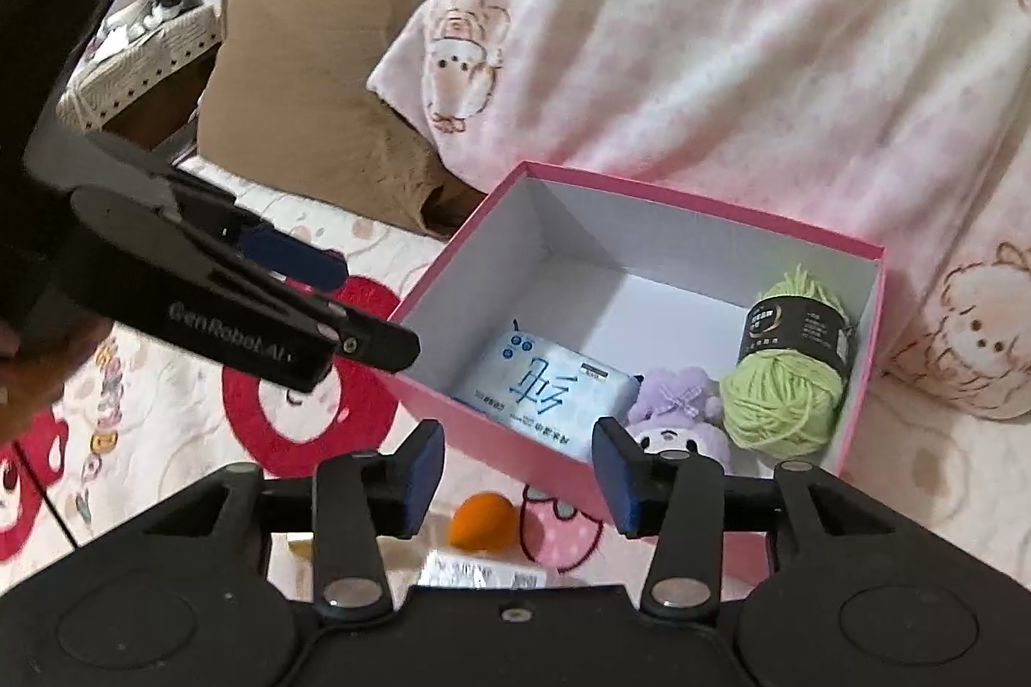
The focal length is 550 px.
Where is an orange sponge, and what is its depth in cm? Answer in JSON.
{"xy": [482, 522], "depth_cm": 32.9}
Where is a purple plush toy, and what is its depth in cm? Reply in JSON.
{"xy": [676, 414], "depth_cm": 34.2}
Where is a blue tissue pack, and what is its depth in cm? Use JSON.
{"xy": [545, 391], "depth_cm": 39.7}
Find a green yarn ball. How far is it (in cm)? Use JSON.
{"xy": [784, 373], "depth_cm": 29.9}
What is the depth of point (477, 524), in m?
0.329
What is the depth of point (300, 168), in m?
0.625
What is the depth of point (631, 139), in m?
0.397
